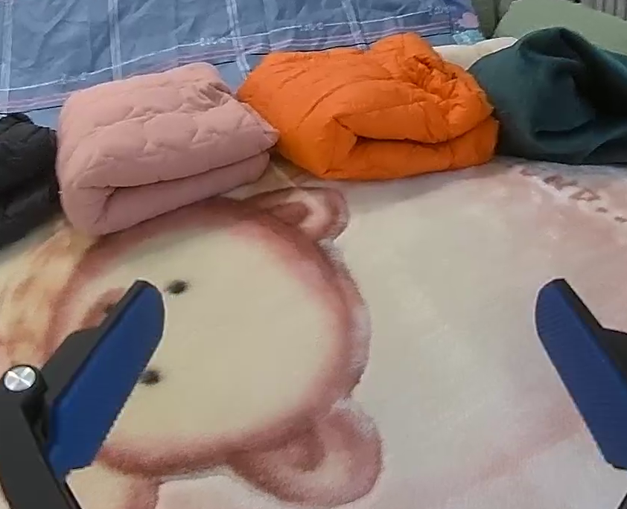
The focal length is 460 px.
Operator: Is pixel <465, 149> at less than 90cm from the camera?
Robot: yes
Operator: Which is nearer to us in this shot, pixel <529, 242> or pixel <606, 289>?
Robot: pixel <606, 289>
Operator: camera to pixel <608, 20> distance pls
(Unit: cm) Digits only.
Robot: 85.1
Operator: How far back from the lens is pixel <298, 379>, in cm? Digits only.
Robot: 26.7
